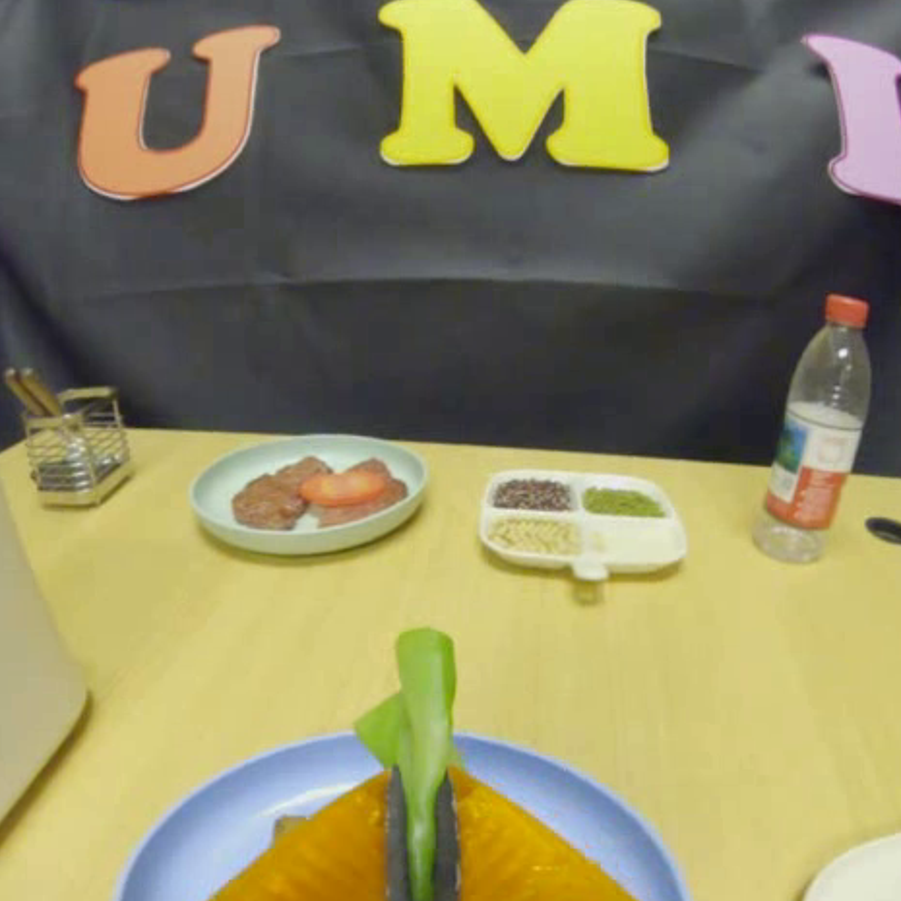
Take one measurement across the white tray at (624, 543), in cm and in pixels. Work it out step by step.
Actual size ≈ 16.7 cm
Opposite edges: (480, 517), (684, 534)
Size in the image = sqrt((684 - 480)^2 + (534 - 517)^2) = 205 px
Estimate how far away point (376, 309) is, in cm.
74.4
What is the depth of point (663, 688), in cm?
32.7
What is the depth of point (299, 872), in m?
0.09
